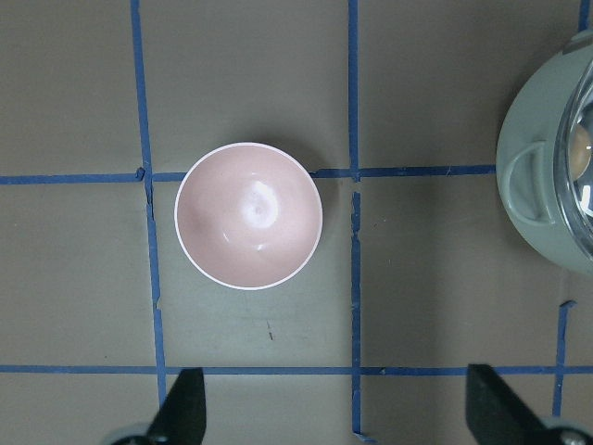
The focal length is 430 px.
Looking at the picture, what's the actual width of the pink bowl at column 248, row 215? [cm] roughly 14.7cm
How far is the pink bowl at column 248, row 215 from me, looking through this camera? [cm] Its depth is about 48.8cm.
